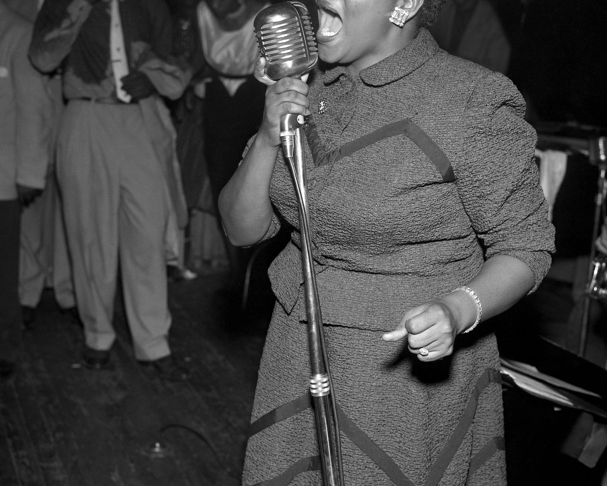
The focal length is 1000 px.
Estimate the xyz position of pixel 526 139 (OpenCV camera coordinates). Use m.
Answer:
(0.44, -0.20, 1.94)

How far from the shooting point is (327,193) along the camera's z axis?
195 centimetres

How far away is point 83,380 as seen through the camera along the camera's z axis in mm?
4789

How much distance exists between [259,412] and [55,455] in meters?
2.10

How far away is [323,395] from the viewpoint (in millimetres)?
1583

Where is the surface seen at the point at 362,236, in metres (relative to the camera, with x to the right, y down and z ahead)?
(0.12, -0.01, 1.95)

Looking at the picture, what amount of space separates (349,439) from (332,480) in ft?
1.27

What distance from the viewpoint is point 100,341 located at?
4.98 metres

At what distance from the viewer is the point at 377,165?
75.8 inches

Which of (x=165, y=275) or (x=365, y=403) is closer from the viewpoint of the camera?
(x=365, y=403)

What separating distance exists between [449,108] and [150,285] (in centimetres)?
323

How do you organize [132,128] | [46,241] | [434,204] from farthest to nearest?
[46,241] > [132,128] > [434,204]

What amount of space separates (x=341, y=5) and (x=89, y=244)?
3.17 m

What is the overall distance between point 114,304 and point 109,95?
1488 mm

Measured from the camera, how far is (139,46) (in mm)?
4784

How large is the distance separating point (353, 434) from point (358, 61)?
75cm

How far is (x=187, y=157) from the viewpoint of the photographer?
6.82m

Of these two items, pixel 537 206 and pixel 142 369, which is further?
pixel 142 369

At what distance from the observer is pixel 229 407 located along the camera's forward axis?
4.54 m

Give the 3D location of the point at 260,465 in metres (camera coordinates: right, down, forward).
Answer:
(-0.09, 0.46, 2.10)

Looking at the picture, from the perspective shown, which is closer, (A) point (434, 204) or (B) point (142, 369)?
(A) point (434, 204)

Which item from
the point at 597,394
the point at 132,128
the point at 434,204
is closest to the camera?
the point at 434,204

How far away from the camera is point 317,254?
2048 millimetres
